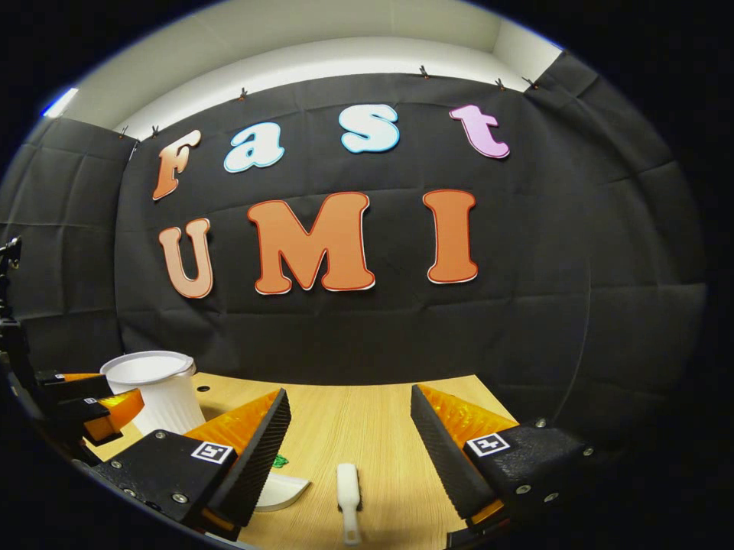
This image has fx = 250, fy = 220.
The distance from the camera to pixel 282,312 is sixty-seven centimetres.
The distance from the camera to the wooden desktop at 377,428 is forty-eight centimetres.
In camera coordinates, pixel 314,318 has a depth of sixty-seven centimetres.
